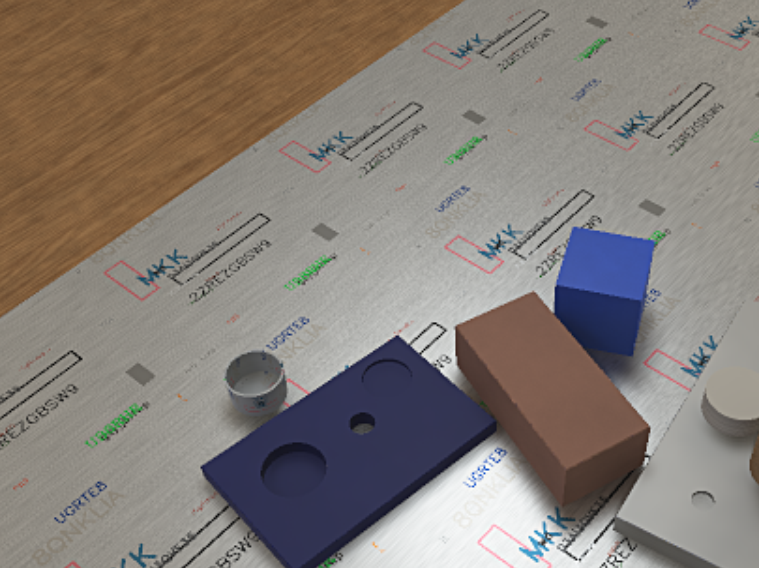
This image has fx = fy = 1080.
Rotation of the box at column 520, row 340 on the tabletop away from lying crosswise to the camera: 63 degrees
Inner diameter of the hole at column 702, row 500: 14 millimeters
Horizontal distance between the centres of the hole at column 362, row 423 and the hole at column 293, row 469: 56 millimeters
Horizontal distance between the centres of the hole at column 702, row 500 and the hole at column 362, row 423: 227 millimeters
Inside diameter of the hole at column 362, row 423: 18 millimeters
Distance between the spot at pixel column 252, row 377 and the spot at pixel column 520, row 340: 192 millimeters
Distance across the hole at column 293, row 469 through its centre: 43 millimeters
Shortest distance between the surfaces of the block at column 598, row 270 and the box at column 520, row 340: 7 millimeters
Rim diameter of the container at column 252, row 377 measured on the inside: 38 millimeters
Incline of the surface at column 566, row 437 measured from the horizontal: 0 degrees
